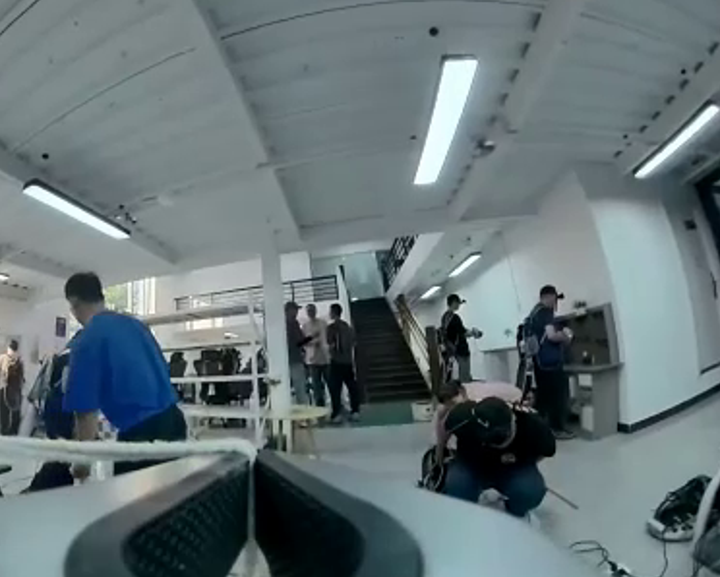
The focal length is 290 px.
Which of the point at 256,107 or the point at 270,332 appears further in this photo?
the point at 270,332

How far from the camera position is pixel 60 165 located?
59.29 inches

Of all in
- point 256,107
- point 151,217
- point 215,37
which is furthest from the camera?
point 151,217

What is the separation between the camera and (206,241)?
3538 millimetres

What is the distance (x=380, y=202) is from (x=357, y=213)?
0.35 metres

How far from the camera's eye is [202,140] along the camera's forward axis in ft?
6.39

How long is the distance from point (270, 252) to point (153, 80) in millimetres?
2599

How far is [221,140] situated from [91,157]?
1.13 meters

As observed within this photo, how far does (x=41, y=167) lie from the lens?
1404 millimetres

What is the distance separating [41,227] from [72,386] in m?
3.07

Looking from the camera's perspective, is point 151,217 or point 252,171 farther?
point 151,217

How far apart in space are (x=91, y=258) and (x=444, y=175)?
4.82m

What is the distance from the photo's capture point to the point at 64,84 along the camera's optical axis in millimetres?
991

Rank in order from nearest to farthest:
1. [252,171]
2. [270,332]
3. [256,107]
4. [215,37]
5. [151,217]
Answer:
[215,37], [256,107], [252,171], [151,217], [270,332]

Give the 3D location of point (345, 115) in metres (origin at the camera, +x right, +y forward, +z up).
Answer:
(-0.046, 2.137, 1.333)

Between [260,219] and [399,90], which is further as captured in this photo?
[260,219]

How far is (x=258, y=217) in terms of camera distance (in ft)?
10.79

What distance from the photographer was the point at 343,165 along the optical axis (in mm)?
2753

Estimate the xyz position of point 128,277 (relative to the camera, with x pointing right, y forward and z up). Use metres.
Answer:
(-3.416, 3.452, 0.214)

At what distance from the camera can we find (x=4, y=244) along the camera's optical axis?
6.342 feet

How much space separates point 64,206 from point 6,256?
7.412ft

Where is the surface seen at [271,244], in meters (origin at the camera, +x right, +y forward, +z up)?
(-1.152, 3.774, 0.600)

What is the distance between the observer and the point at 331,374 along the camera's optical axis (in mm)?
3898
